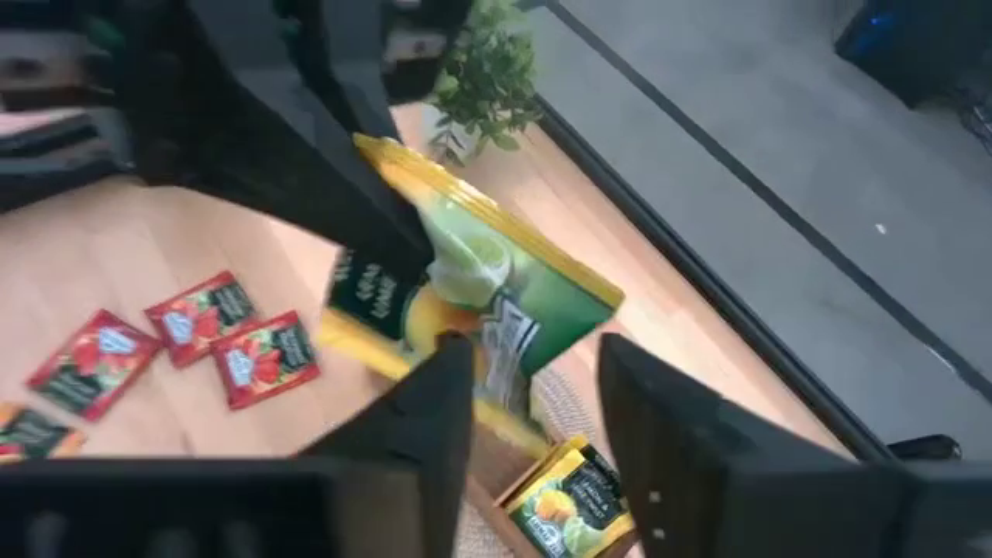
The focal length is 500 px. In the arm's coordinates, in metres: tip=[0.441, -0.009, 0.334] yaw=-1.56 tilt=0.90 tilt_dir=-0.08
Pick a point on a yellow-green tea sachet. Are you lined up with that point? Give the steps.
Yellow-green tea sachet: at (496, 287)
Where the gripper would land if lowered vertically: (540, 360)
Offset right in the picture ≈ -0.010 m
Offset up in the picture ≈ 0.016 m
Picture right, in the arm's axes = (cos(yaw), sin(yaw)) = (cos(-1.56), sin(-1.56)) = (0.011, -1.000)
Picture up, in the arm's axes = (-sin(yaw), cos(yaw)) = (1.000, 0.011)
Move = offset right * picture right + offset up * picture up = -0.010 * (0.011, -1.000) + 0.016 * (1.000, 0.011) = (0.016, 0.010) m
Goal = tip + move = (0.441, -0.009) + (0.016, 0.010) = (0.457, 0.001) m
Length of the move = sqrt(0.016^2 + 0.010^2) = 0.019 m
Lined up (within 0.02 m)? 0.019 < 0.02, so yes
